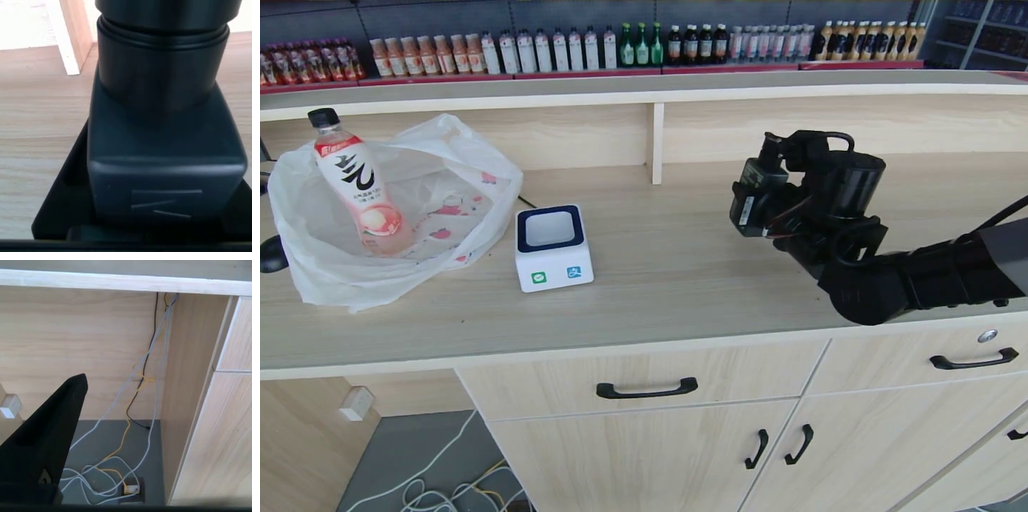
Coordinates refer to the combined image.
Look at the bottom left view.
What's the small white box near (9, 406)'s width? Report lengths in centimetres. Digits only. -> 8.7
